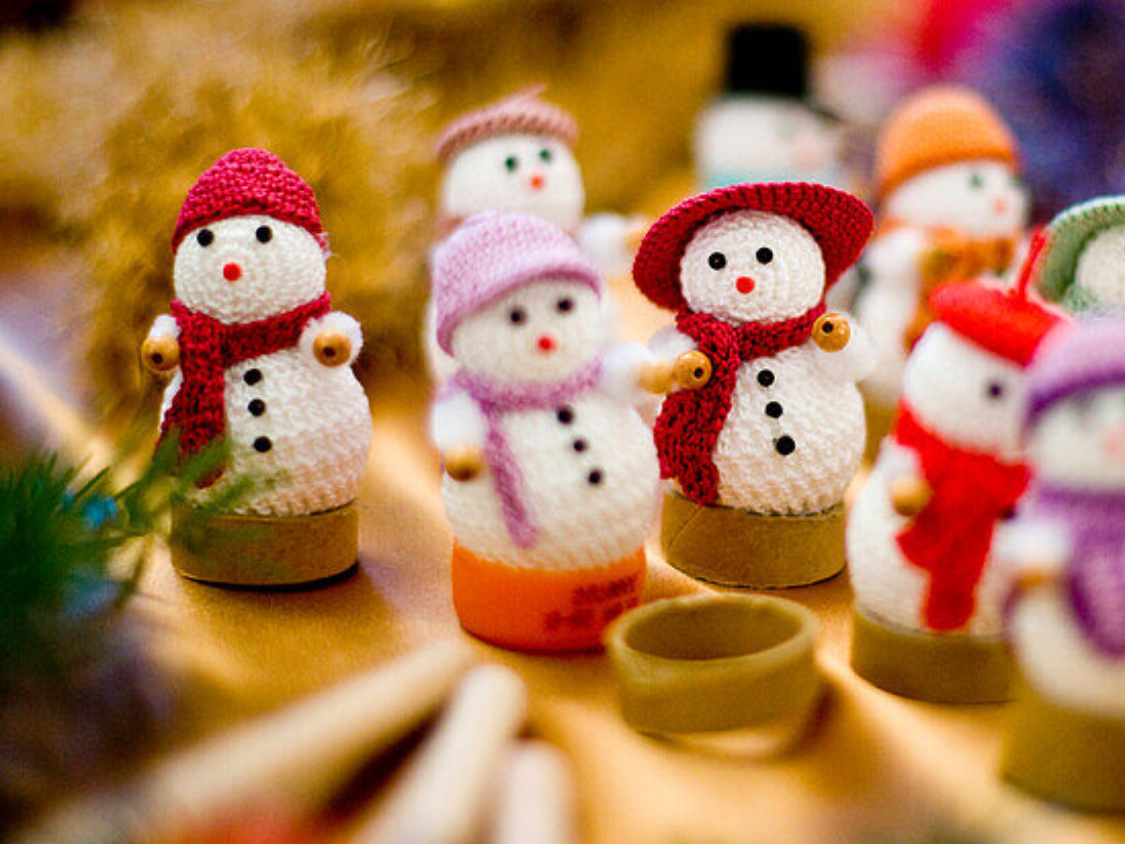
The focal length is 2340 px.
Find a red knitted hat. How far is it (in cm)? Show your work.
Pixel: (759, 199)
Endpoints: (636, 250), (869, 207)
Span in the image = sqrt((869 - 636)^2 + (250 - 207)^2) = 237 px
True span: about 5.7 cm
Distance = focal length * true span / span in the image = 2340 * 5.7 / 237 = 56.3 cm
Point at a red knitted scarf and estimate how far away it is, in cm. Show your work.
Pixel: (955, 519)
Endpoints: (953, 443), (953, 627)
Span in the image = 627 - 443 = 184 px
True span: about 4.0 cm
Distance = focal length * true span / span in the image = 2340 * 4.0 / 184 = 50.9 cm
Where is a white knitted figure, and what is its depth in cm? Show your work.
Pixel: (535, 431)
Endpoints: (513, 216), (562, 648)
Span in the image = sqrt((562 - 513)^2 + (648 - 216)^2) = 435 px
True span: about 9.9 cm
Distance = focal length * true span / span in the image = 2340 * 9.9 / 435 = 53.3 cm
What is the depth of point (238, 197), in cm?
55.4
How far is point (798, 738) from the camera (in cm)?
51.1
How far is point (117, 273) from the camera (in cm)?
63.6
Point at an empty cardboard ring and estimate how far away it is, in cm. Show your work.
Pixel: (716, 662)
Endpoints: (613, 668), (814, 660)
Span in the image = sqrt((814 - 613)^2 + (668 - 660)^2) = 201 px
True span: about 4.4 cm
Distance = focal length * true span / span in the image = 2340 * 4.4 / 201 = 51.2 cm
